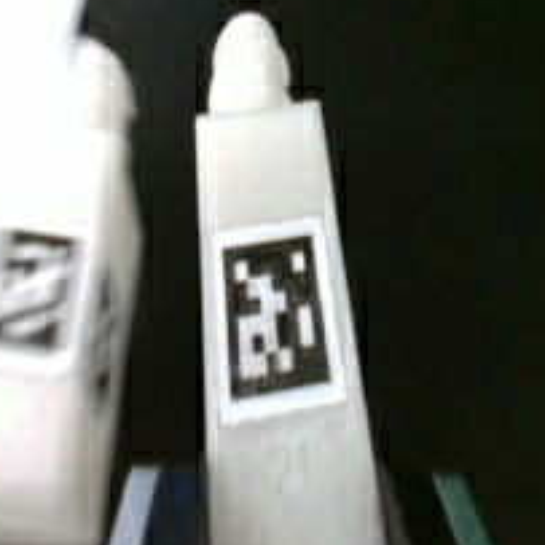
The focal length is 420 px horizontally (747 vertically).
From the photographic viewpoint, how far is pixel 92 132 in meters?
0.118

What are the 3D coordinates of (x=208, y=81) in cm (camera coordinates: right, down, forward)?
(-2.6, -4.3, 17.0)

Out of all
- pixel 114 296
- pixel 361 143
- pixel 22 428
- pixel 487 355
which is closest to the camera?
pixel 22 428

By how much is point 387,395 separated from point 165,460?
0.230 feet

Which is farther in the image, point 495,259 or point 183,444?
point 495,259

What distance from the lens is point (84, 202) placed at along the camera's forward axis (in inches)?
4.41

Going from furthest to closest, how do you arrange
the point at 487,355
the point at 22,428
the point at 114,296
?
the point at 487,355 > the point at 114,296 > the point at 22,428

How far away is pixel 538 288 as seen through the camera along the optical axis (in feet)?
0.503

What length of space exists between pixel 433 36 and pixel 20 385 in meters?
0.175

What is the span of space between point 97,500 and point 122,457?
0.039ft

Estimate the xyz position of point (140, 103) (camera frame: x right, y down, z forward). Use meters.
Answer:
(-0.051, -0.037, 0.164)

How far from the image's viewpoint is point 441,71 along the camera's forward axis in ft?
0.601

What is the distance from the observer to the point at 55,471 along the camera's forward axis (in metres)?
0.094

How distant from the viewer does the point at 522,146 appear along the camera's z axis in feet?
0.571

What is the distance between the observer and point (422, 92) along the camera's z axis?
17.8cm

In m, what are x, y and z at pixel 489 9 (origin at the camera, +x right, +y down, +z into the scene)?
(0.101, -0.069, 0.199)

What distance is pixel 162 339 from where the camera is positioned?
135 millimetres

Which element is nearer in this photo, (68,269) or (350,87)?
(68,269)

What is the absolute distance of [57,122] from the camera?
4.74 inches

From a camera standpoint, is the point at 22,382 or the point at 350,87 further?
the point at 350,87

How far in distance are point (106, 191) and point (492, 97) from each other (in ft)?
0.510

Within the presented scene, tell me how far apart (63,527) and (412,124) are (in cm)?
14.5

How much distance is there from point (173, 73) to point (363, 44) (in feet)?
0.267
